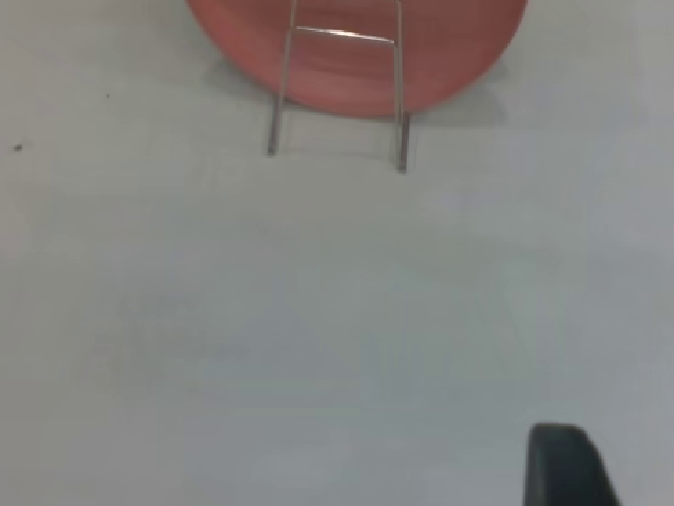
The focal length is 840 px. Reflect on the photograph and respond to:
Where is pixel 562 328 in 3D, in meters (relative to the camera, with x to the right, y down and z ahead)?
(0.130, 0.044, 0.483)

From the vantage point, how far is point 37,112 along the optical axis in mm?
552

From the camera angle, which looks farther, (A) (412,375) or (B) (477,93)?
(B) (477,93)

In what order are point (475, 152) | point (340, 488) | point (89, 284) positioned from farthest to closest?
point (475, 152) > point (89, 284) > point (340, 488)

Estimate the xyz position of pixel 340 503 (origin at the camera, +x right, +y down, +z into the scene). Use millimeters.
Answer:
(2, 127, 423)

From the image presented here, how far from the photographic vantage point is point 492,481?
43.3 cm

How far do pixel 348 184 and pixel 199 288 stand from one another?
0.384 feet

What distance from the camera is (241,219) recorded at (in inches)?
20.27

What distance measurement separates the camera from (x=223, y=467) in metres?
0.431

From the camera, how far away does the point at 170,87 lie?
0.569 metres

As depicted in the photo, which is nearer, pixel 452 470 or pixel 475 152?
pixel 452 470

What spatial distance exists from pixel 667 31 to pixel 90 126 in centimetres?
41.4

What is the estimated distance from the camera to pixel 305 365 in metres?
0.463

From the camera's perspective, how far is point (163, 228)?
50.9 cm

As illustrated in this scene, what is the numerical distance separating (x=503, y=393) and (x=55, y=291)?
0.258 meters

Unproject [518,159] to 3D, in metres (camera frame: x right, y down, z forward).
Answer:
(0.119, -0.061, 0.549)

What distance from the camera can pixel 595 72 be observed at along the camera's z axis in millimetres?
594

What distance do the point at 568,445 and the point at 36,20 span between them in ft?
1.872

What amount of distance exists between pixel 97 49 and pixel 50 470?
0.295 meters

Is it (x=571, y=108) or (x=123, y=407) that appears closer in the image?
(x=123, y=407)

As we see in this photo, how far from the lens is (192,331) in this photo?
0.472 metres

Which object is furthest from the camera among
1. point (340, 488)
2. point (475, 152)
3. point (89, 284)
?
point (475, 152)

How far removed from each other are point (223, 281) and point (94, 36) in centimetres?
21.8
